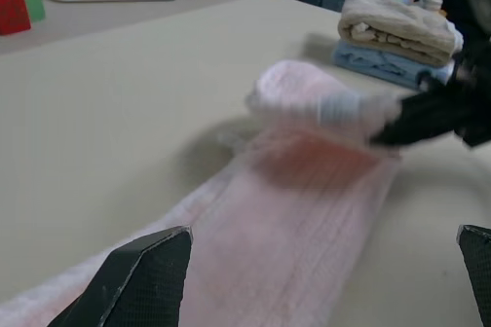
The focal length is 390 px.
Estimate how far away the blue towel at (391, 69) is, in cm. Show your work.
True size ~ 3.5 cm
Endpoints: (389, 81), (394, 54)
Size in pixels = sqrt((394 - 389)**2 + (81 - 54)**2) = 27 px
Depth = focal length * true size / size in pixels = 390 * 3.5 / 27 = 50.6 cm
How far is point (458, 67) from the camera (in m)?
0.27
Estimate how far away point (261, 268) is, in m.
0.22
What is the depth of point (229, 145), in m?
0.32
